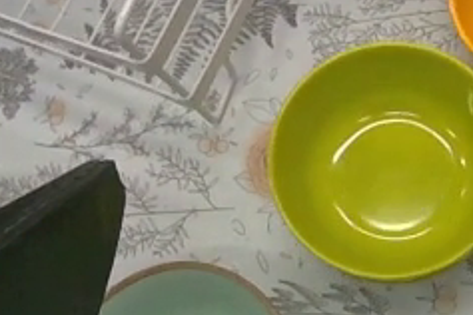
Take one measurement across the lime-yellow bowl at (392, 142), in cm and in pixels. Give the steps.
Actual span ≈ 11.1 cm
Edge pixels: (392, 44), (392, 280)
Span in pixels = 280 - 44 = 236 px
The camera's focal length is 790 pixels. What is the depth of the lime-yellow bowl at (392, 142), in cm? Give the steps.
Depth = focal length · actual span / span in pixels = 790 · 11.1 / 236 = 37.2 cm
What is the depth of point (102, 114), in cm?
48.5
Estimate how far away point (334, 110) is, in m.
0.40
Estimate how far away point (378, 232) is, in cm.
39.6
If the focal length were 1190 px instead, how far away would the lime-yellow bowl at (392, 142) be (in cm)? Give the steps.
Depth = focal length · actual span / span in pixels = 1190 · 11.1 / 236 = 56.0 cm
